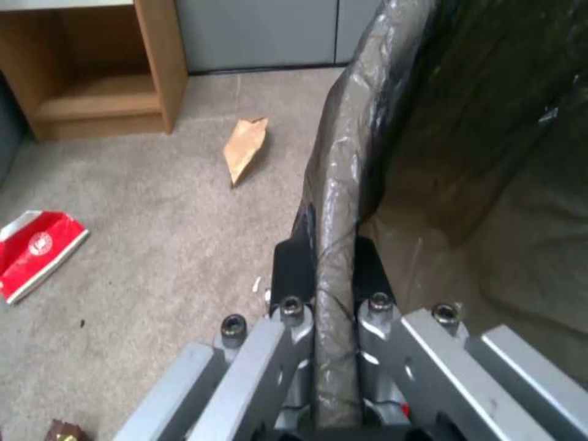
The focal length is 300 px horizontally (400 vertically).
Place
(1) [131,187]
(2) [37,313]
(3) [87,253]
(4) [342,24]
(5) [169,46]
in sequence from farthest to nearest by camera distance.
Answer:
1. (4) [342,24]
2. (5) [169,46]
3. (1) [131,187]
4. (3) [87,253]
5. (2) [37,313]

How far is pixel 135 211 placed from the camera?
0.75 metres

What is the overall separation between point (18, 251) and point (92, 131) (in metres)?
0.41

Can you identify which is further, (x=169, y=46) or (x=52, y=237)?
(x=169, y=46)

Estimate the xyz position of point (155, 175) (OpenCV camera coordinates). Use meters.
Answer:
(-0.379, -0.101, 0.831)

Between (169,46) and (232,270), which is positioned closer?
(232,270)

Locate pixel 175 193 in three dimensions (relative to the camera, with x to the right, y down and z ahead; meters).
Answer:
(-0.305, -0.059, 0.788)

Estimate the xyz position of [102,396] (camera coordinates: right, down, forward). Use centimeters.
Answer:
(-32.3, 22.2, 50.7)

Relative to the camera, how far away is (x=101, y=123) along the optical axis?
3.050ft

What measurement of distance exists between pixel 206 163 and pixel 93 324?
41.7cm

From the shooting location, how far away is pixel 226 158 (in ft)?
2.62

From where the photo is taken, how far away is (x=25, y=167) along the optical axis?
843 millimetres

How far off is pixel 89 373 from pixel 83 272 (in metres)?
0.20

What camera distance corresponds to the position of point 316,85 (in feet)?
3.68

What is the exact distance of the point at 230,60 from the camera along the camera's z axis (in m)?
1.15

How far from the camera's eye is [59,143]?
2.998ft

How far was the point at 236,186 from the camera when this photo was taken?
796 mm

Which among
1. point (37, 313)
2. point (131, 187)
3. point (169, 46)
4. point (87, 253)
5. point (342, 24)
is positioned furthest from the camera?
point (342, 24)

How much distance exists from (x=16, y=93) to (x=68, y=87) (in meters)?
0.16

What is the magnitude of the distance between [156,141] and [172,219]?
29.0 centimetres

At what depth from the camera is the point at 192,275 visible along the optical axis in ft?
2.11

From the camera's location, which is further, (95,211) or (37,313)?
(95,211)

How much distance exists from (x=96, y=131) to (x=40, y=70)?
207 mm
